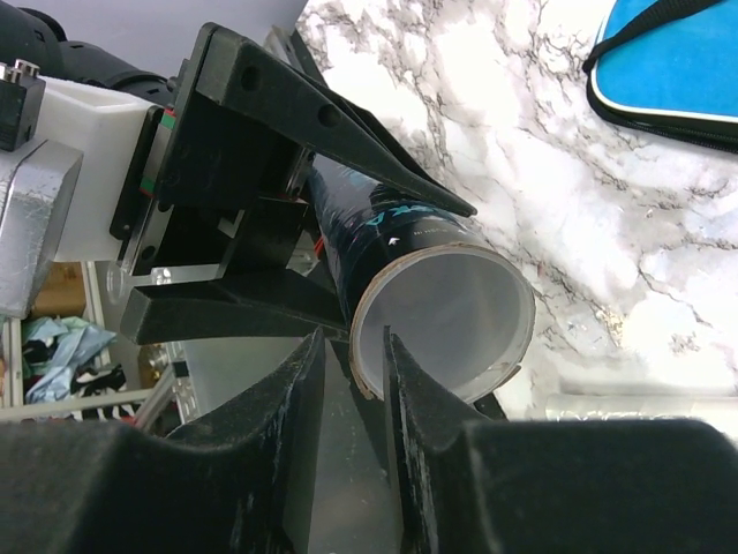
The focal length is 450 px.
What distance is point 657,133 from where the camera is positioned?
282 millimetres

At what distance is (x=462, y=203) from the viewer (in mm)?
197

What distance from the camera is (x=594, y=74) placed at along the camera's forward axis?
29.9 centimetres

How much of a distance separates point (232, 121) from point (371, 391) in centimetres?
11.0

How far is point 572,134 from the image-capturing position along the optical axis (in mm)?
335

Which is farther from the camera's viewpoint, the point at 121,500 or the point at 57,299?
the point at 57,299

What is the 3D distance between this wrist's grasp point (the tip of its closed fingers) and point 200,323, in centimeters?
6.8

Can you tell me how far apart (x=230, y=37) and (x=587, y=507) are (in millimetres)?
149

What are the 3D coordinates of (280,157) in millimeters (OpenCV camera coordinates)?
(-43, -58, 215)

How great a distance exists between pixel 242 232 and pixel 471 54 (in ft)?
1.001

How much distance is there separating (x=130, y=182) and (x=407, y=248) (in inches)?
3.86

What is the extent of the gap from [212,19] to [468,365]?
623mm

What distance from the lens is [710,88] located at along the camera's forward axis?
256 millimetres

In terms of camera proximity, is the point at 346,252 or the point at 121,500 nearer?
the point at 121,500

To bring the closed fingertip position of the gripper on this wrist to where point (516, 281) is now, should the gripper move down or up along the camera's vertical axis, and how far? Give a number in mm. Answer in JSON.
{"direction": "up", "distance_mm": 19}

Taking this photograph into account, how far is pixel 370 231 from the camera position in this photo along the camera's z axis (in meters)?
0.177

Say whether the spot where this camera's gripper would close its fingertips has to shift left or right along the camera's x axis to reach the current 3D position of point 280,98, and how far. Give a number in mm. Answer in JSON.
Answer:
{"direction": "left", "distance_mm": 25}

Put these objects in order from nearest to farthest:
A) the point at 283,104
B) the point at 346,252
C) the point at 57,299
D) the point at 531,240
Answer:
the point at 283,104
the point at 346,252
the point at 531,240
the point at 57,299

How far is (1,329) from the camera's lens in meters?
1.800

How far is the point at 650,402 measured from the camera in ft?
0.920

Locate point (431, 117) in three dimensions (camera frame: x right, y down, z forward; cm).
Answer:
(5.7, -15.5, 43.2)

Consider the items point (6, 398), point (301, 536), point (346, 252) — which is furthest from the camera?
point (6, 398)

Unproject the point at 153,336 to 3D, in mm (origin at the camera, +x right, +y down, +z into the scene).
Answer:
(-80, 21, 166)

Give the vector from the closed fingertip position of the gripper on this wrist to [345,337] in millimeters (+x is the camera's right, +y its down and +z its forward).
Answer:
(-6, 7, 58)

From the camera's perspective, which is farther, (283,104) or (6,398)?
(6,398)

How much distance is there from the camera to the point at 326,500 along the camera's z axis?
52.5cm

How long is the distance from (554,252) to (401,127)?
0.680 feet
